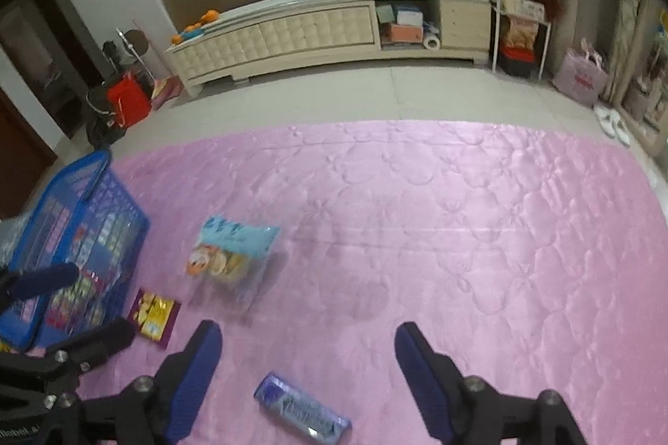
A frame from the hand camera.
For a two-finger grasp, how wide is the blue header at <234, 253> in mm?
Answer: 77 mm
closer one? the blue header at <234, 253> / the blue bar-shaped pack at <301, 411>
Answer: the blue bar-shaped pack
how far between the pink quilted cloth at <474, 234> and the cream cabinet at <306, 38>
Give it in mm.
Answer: 1375 mm
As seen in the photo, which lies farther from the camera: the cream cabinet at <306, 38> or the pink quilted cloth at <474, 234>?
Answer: the cream cabinet
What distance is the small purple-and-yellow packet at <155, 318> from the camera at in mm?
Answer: 291 mm
